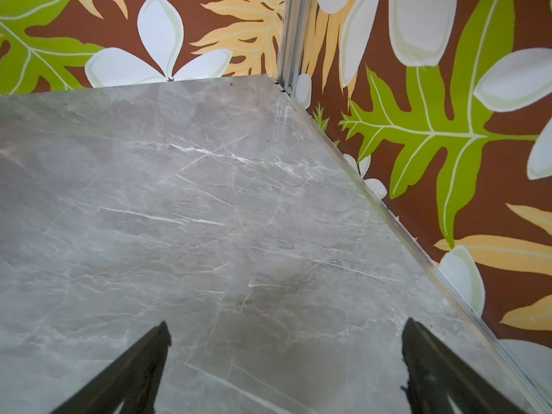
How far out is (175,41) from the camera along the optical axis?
14.80 inches

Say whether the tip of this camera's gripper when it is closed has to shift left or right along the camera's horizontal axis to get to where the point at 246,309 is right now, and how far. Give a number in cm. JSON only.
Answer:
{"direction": "left", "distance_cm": 2.7}

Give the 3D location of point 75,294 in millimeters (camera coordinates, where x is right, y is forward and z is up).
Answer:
(-160, 187, -65)

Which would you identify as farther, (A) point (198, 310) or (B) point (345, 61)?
(B) point (345, 61)

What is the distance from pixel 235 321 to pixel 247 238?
2.89 inches

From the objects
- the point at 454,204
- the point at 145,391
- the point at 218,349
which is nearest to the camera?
the point at 145,391

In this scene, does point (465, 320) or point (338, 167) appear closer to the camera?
point (465, 320)

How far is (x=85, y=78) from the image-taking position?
0.361 metres

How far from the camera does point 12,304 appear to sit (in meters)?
0.178

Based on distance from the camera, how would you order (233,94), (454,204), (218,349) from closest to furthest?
(218,349) → (454,204) → (233,94)

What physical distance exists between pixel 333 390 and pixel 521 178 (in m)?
0.226

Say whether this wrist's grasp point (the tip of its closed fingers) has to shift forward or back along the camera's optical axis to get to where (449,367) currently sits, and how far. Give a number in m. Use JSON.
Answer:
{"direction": "back", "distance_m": 0.025}

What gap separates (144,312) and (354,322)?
6.84 inches

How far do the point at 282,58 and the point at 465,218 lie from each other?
15.89 inches

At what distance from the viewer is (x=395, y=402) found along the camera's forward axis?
171 mm

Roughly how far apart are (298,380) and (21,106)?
0.445 meters

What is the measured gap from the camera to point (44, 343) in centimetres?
16.7

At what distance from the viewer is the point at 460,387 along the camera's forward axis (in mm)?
65

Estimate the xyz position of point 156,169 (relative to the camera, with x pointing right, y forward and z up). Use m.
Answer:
(-0.140, 0.273, 0.041)

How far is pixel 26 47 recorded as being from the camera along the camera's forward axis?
312mm

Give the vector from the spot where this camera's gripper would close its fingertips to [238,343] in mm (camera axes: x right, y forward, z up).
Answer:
(-31, 86, -48)

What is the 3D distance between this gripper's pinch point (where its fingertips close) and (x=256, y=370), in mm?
101

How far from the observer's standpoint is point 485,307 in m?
0.252

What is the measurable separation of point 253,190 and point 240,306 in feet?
0.406

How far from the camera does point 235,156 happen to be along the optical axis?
30.5cm

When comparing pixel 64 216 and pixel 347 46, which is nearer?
pixel 64 216

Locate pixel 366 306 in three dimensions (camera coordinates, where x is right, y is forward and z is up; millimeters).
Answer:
(83, 211, -84)
